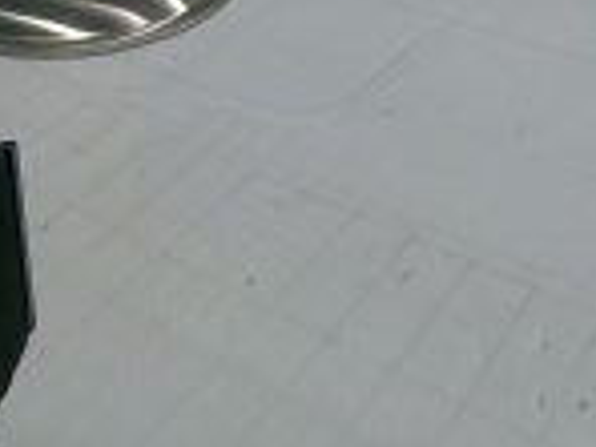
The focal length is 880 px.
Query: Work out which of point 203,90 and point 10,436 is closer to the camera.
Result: point 10,436
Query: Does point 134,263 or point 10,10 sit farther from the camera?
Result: point 10,10
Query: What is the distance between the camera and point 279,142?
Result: approximately 307 mm
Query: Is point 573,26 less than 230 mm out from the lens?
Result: no
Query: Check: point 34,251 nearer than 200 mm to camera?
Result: no
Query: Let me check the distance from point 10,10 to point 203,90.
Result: approximately 104 mm
